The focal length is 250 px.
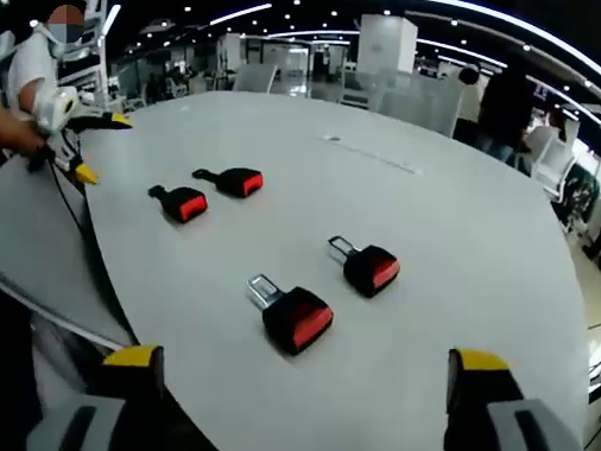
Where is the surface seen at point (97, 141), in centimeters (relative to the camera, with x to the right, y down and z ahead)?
(-85.8, -37.5, 76.4)

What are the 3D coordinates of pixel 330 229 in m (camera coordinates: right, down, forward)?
(0.041, 0.005, 0.338)

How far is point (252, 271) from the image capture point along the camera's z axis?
0.891 feet

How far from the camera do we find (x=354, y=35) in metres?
4.542

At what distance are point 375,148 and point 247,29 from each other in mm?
6986

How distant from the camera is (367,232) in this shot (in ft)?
1.111

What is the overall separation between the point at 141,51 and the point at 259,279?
6.860 metres

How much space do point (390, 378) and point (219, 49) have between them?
6.735 m

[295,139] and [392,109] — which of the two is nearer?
[295,139]

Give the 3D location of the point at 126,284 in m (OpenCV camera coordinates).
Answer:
(-0.205, 0.067, 0.238)

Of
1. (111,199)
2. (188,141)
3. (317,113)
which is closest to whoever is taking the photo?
(111,199)

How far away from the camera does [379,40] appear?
3352mm

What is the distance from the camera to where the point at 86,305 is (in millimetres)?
173

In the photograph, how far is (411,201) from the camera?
1.376 feet

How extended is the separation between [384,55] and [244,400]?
4.751m

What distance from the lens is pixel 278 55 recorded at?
5.199 meters

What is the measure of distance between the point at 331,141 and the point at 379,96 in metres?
0.649

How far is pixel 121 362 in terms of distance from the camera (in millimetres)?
71

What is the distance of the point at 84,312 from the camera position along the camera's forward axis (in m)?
0.161

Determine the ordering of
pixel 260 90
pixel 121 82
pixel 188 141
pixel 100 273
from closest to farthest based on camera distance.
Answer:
pixel 100 273, pixel 188 141, pixel 260 90, pixel 121 82

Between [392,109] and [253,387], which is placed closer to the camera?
[253,387]

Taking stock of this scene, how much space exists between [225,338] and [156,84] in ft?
19.966

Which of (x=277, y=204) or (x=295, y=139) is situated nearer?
(x=277, y=204)
